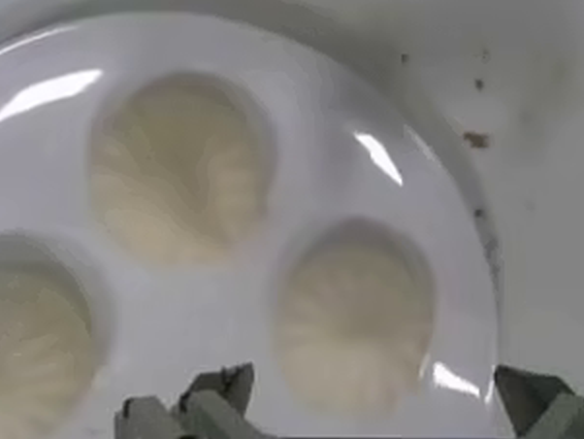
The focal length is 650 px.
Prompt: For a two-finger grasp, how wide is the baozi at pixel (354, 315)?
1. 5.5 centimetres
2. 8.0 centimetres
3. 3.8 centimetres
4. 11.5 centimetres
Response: 2. 8.0 centimetres

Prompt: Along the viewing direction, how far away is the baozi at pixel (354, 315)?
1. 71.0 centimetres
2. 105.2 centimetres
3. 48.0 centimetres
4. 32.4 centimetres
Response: 4. 32.4 centimetres

